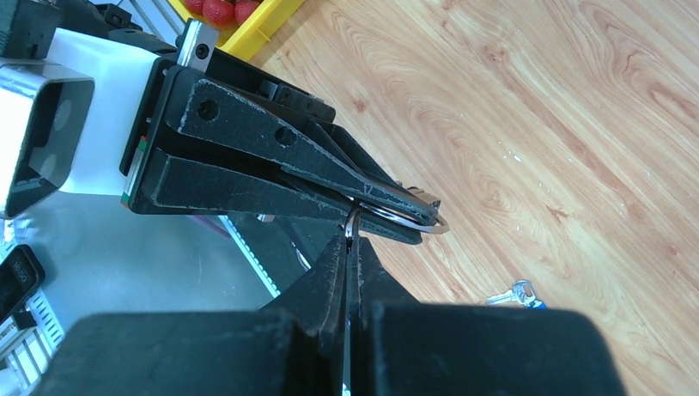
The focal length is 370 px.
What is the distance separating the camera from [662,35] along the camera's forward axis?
387mm

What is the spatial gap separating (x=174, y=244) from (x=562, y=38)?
56.7 centimetres

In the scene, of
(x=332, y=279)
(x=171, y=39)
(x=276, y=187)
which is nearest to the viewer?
(x=332, y=279)

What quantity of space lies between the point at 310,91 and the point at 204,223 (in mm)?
238

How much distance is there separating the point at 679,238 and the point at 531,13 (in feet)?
0.95

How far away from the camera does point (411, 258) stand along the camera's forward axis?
447mm

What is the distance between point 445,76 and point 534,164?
0.482 feet

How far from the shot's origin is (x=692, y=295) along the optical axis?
1.215 feet

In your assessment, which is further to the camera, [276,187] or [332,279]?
[276,187]

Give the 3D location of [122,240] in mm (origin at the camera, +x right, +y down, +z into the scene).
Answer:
(-350, 66, 562)

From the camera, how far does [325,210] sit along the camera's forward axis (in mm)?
166

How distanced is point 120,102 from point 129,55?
17 millimetres

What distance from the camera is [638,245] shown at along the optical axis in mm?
384

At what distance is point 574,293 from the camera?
0.40 m

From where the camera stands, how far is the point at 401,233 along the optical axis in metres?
0.18

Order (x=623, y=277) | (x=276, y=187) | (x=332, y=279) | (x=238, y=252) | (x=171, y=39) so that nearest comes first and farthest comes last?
(x=332, y=279), (x=276, y=187), (x=623, y=277), (x=238, y=252), (x=171, y=39)

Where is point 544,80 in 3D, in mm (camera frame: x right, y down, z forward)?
(221, -133, 416)

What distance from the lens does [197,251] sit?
1.720 feet

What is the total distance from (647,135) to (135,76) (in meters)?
0.47

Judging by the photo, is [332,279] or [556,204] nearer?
[332,279]

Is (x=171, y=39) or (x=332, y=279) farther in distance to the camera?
(x=171, y=39)

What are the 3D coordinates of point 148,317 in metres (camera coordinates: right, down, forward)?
(-0.019, 0.011, 0.034)

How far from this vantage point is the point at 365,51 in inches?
18.66
